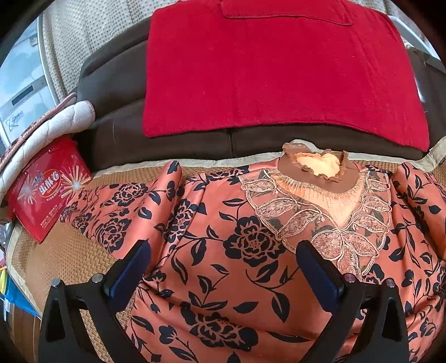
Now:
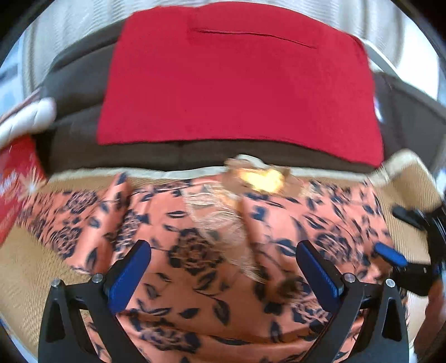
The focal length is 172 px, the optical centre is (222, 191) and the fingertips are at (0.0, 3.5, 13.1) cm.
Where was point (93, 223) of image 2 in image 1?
[143, 214]
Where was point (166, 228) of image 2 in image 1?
[223, 217]
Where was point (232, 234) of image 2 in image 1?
[294, 222]
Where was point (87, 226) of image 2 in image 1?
[136, 218]
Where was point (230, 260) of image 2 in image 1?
[293, 250]
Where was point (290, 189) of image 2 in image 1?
[348, 173]
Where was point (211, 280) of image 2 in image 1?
[271, 271]
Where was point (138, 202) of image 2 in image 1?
[192, 190]
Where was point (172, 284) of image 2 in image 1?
[228, 277]
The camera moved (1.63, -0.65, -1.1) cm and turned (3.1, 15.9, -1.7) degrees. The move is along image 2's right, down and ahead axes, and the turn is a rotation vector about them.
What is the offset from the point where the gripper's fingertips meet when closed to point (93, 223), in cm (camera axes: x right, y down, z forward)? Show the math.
Match in image 1: (143, 214)
Lens distortion: too large to triangulate
Estimated depth ≈ 16.9 cm
Right of the camera ≈ -16.3 cm
Down from the camera ≈ 4.1 cm
Offset = (right, down, depth) − fingertips = (-16.3, 4.1, 16.9) − (0.0, 3.5, 13.1) = (-16.3, 0.6, 3.8) cm
Would the fingertips close on that exact spot? no
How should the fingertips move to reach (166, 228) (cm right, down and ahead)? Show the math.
Match in image 1: (223, 217)
Lens distortion: small
Without the rotation = (223, 217) rotated by (-3.1, -15.9, 1.7) degrees = (173, 227)
Shift in x = 173 − 166 = 7 px, too small to triangulate
Estimated depth ≈ 23.5 cm
Right of the camera ≈ -8.0 cm
Down from the camera ≈ 5.4 cm
Offset = (right, down, depth) − fingertips = (-8.0, 5.4, 23.5) − (0.0, 3.5, 13.1) = (-8.0, 1.9, 10.4) cm
Would the fingertips close on that exact spot? no
